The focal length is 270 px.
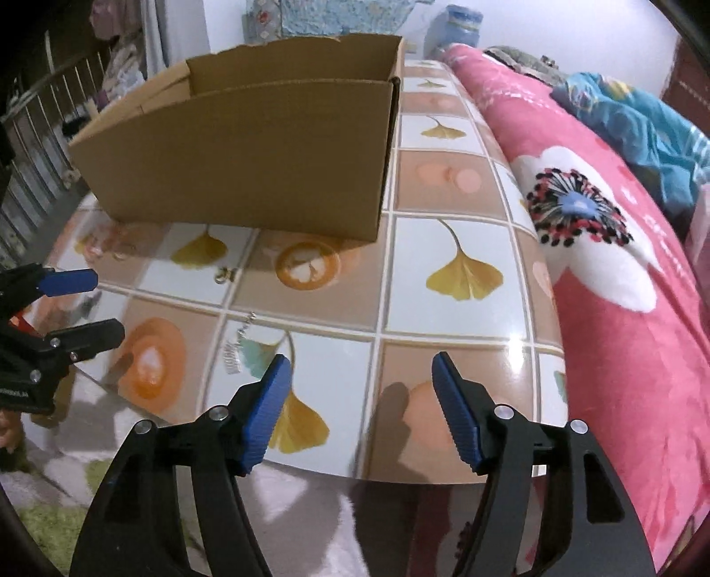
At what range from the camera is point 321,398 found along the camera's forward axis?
0.137 m

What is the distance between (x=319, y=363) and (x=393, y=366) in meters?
0.041

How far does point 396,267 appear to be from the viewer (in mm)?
179

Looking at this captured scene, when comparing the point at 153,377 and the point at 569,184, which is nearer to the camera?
the point at 153,377

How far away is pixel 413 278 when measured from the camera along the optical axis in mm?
174

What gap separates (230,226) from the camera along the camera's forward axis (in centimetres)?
19.5

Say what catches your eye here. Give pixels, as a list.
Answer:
- metal railing (31, 147)
- pink flowered quilt (621, 275)
- fluffy rug (53, 488)

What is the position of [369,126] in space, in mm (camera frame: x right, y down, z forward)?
(3, -77, 111)

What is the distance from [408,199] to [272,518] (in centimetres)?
24.1

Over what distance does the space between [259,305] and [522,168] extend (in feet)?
1.025

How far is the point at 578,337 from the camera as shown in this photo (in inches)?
6.25

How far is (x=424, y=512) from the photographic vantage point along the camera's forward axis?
0.352ft

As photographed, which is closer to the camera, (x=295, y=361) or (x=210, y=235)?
(x=295, y=361)

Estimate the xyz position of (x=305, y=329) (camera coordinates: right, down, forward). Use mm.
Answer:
(-35, 22, 156)

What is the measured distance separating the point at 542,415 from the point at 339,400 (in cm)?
12.0

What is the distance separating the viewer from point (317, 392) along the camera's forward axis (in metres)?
0.139

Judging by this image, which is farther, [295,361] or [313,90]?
[295,361]

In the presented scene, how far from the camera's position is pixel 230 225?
195 mm
